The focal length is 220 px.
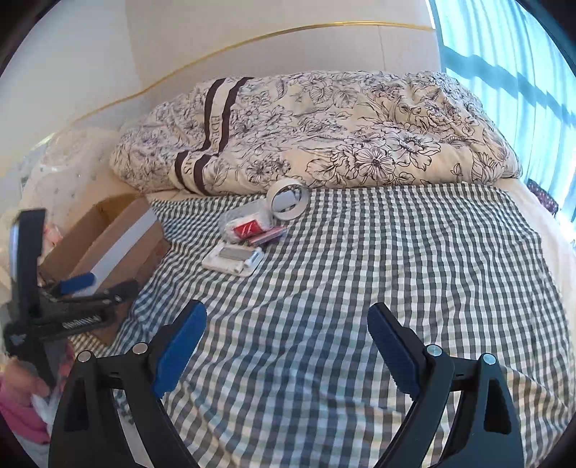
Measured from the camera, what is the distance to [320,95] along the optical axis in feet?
2.074

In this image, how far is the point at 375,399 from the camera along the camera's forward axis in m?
0.172

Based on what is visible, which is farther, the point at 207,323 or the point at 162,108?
the point at 162,108

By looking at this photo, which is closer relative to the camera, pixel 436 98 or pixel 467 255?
pixel 467 255

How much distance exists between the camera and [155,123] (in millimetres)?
777

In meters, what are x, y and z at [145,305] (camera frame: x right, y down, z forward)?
(-0.257, 0.115, 0.329)

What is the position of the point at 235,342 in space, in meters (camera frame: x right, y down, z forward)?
(-0.067, 0.128, 0.257)

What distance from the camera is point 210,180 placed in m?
0.564

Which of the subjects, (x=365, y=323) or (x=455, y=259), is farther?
(x=455, y=259)

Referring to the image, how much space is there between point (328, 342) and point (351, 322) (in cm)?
3.7

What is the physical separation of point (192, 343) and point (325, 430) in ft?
0.539

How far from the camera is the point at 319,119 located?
0.590 metres

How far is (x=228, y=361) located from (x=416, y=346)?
0.759ft

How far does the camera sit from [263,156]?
0.541 meters

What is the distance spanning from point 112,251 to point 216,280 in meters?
0.196

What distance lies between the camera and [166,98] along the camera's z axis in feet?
3.946

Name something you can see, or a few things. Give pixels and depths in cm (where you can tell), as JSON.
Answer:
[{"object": "box", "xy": [119, 245], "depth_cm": 30.7}, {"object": "floral duvet", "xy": [324, 144], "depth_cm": 48.3}, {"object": "bright window", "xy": [522, 72]}]

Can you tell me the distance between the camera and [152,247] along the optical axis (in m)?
0.394
